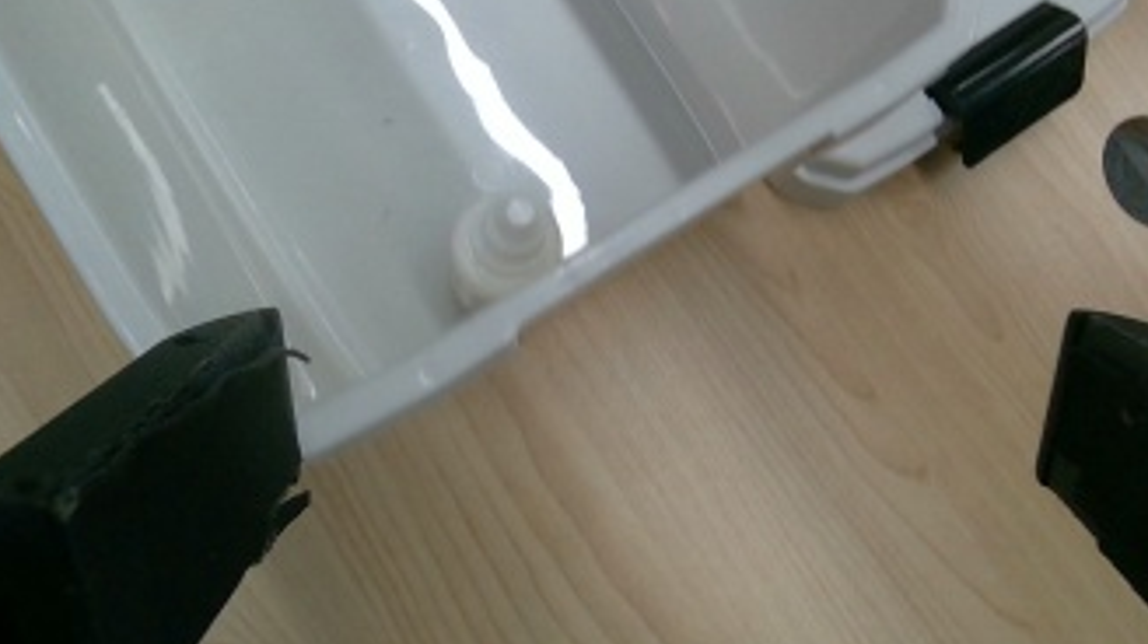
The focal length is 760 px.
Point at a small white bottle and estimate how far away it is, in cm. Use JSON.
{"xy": [505, 239], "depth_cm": 25.7}
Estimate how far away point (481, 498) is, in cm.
24.4
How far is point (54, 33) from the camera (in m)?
0.25
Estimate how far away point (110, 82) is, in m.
0.25
